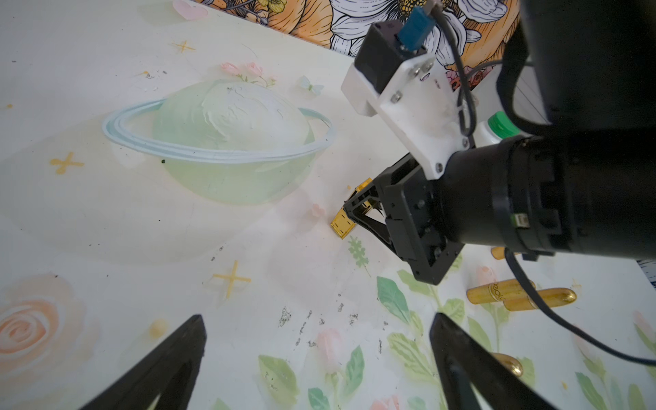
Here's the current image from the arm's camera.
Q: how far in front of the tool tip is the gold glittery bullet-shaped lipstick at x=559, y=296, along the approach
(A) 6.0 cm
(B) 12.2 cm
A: B
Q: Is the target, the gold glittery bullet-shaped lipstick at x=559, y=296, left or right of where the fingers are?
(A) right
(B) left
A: A
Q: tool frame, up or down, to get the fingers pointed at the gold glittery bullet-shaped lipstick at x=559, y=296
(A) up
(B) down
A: B
